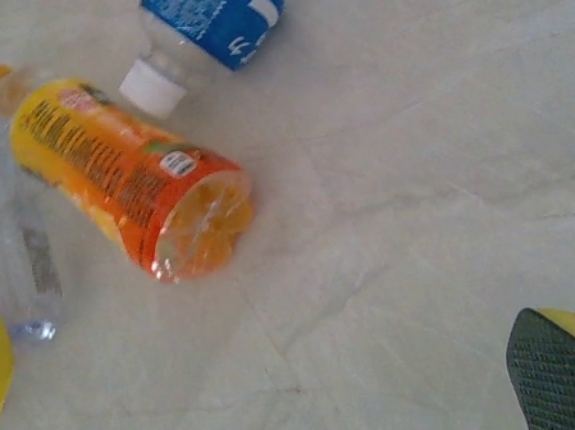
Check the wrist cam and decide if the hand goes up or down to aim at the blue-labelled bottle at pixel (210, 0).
up
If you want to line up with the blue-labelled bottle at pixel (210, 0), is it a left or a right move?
left
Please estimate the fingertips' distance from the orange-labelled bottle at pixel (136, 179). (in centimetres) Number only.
13.7
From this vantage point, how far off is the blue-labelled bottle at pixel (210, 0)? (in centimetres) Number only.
23.4
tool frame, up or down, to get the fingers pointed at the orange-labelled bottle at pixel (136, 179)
down
